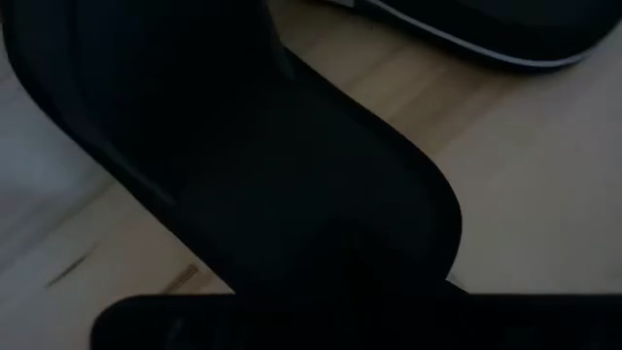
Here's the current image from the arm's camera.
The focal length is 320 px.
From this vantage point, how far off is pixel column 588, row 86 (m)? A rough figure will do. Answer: Estimated at 0.13 m.
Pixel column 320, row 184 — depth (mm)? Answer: Its depth is about 128 mm.
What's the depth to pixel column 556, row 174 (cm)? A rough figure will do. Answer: The camera is 12 cm from pixel column 556, row 174.
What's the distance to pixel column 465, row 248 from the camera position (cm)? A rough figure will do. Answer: About 12 cm.
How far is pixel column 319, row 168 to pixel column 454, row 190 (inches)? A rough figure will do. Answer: Estimated: 2 in.
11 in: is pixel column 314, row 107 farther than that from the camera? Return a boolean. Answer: False
